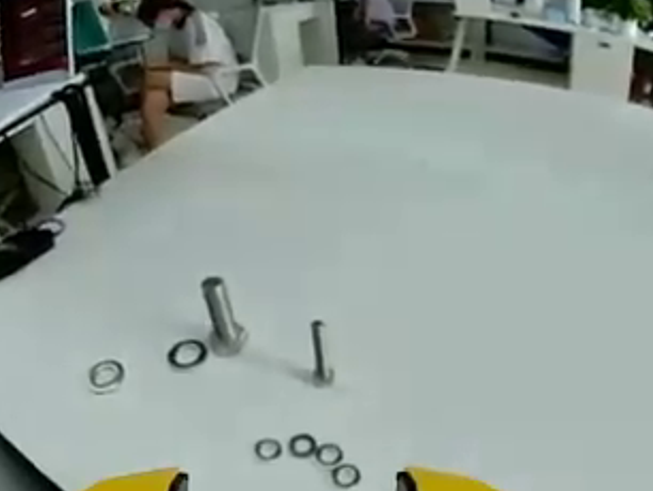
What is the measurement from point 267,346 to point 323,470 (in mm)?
127

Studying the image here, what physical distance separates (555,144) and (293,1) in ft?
14.255

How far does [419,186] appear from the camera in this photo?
58.6 cm

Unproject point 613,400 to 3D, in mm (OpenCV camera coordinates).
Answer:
(231, 115, 290)

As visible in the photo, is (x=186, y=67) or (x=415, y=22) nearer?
(x=186, y=67)

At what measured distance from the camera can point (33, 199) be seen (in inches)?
90.95

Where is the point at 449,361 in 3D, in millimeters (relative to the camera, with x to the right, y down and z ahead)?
(99, 91, 343)

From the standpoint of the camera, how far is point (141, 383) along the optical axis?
1.120 ft

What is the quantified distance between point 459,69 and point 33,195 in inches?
159.81

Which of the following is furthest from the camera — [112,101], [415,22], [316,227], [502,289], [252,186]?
[415,22]

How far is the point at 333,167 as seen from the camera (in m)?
0.653

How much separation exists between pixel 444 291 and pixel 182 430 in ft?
0.854

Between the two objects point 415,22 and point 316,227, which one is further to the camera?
point 415,22

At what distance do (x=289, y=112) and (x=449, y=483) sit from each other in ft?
2.898

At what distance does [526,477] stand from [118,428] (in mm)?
302

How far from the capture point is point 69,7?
23.27 inches

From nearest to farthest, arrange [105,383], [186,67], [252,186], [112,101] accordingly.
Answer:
1. [105,383]
2. [252,186]
3. [186,67]
4. [112,101]

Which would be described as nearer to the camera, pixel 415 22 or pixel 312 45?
pixel 312 45

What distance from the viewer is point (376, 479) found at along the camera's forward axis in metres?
0.264

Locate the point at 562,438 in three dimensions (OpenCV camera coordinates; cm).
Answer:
(17.3, 13.3, 27.1)

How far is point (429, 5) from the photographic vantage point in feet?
15.291

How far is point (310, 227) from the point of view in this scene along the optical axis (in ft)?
1.714

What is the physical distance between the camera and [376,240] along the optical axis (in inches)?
19.36
